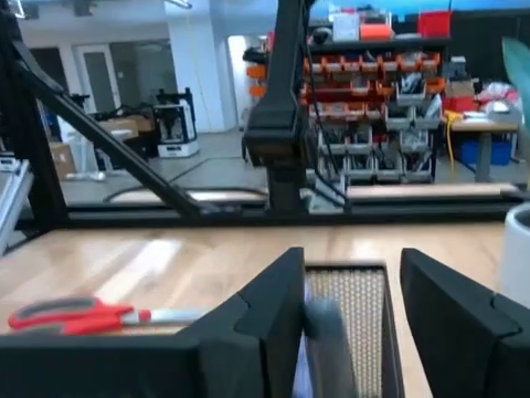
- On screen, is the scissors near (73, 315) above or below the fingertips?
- below
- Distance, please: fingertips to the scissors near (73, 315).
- approximately 30.6 cm
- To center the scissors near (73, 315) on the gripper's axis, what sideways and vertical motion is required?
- left by 22.0 cm; down by 14.5 cm
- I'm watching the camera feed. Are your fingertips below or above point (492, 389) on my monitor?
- above
